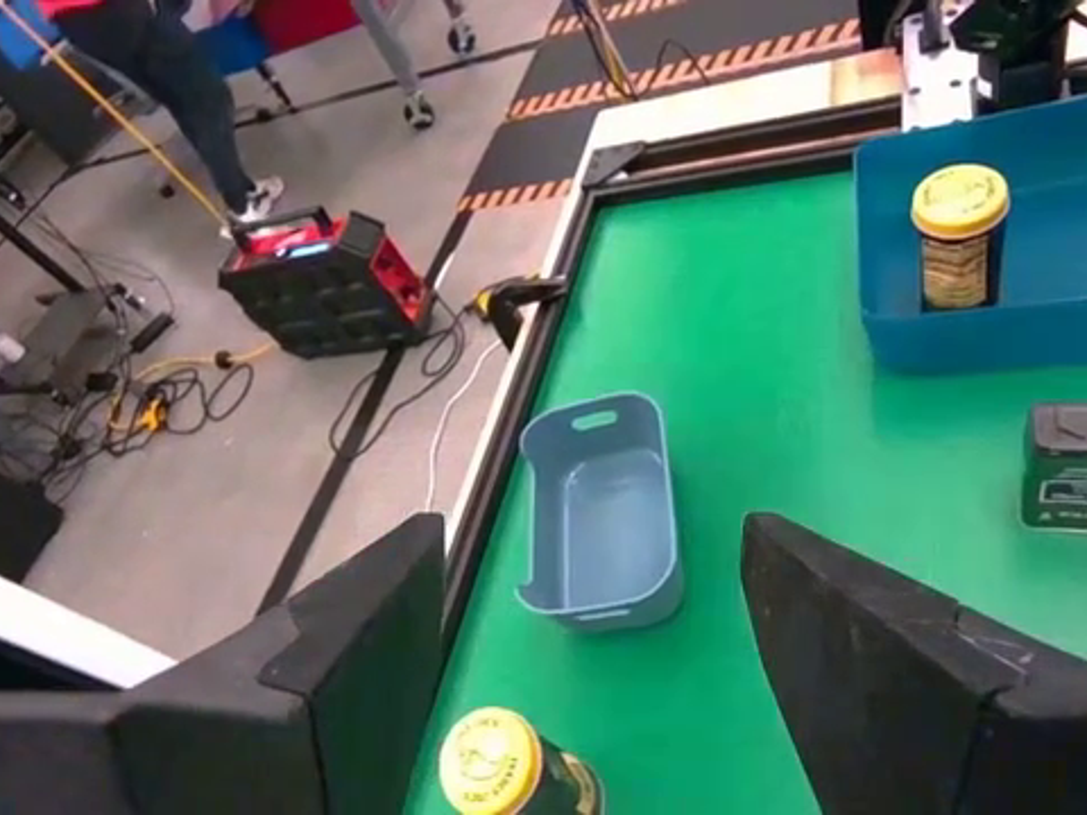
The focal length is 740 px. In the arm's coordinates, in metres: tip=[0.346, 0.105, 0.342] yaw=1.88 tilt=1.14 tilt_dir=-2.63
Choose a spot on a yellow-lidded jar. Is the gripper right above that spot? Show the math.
Yellow-lidded jar: pixel (503, 766)
Where the gripper would land: below the picture
Offset right in the picture: about -0.128 m
Offset up in the picture: about 0.050 m
Picture right, in the arm's axes = (cos(yaw), sin(yaw)) = (cos(1.88), sin(1.88)) = (-0.304, 0.953)
Picture up, in the arm's axes = (-sin(yaw), cos(yaw)) = (-0.953, -0.304)
Move = offset right * picture right + offset up * picture up = -0.128 * (-0.304, 0.953) + 0.050 * (-0.953, -0.304) = (-0.009, -0.137) m
New position = tip + move = (0.346, 0.105) + (-0.009, -0.137) = (0.337, -0.032) m
Length of the move = sqrt((-0.009)^2 + (-0.137)^2) = 0.137 m
Lined up (within 0.02 m)? 0.137 >= 0.02, so no
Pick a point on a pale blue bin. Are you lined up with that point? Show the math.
Pale blue bin: pixel (603, 510)
Where the gripper would land: below the picture
Offset right in the picture: about -0.097 m
Offset up in the picture: about 0.248 m
Picture right, in the arm's axes = (cos(yaw), sin(yaw)) = (cos(1.88), sin(1.88)) = (-0.304, 0.953)
Picture up, in the arm's axes = (-sin(yaw), cos(yaw)) = (-0.953, -0.304)
Move = offset right * picture right + offset up * picture up = -0.097 * (-0.304, 0.953) + 0.248 * (-0.953, -0.304) = (-0.207, -0.168) m
New position = tip + move = (0.346, 0.105) + (-0.207, -0.168) = (0.139, -0.063) m
Length of the move = sqrt((-0.207)^2 + (-0.168)^2) = 0.267 m
Lined up (within 0.02 m)? 0.267 >= 0.02, so no
